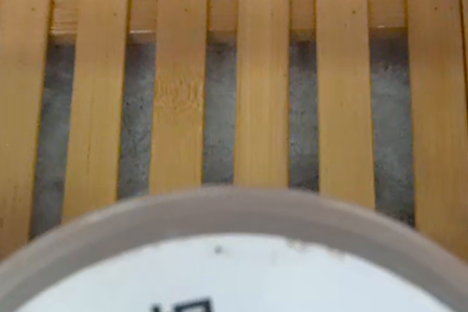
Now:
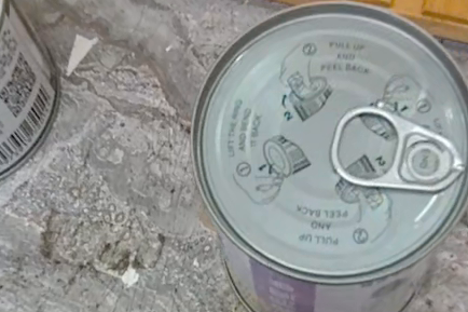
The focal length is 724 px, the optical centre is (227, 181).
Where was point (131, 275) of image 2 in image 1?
out of view
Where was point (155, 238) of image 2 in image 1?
out of view
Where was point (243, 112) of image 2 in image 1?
out of view
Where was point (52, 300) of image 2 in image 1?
out of view
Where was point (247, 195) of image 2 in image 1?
out of view
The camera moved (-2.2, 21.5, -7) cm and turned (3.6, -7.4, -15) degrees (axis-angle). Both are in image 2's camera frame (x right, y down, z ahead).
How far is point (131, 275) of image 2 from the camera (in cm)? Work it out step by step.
Match in image 1: out of view, so can't triangulate
Depth by eye ≈ 27.0 cm
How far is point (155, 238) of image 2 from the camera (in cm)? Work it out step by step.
Match in image 1: out of view, so can't triangulate
Depth by eye ≈ 27.4 cm
